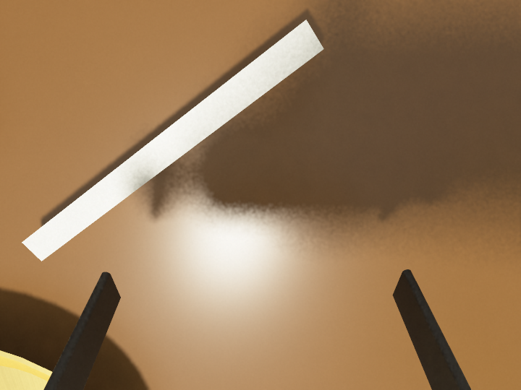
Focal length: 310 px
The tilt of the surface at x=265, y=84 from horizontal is 0°.
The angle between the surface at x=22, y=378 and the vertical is 90°.
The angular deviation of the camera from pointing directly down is 18°.
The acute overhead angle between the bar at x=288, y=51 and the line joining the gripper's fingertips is 36°.
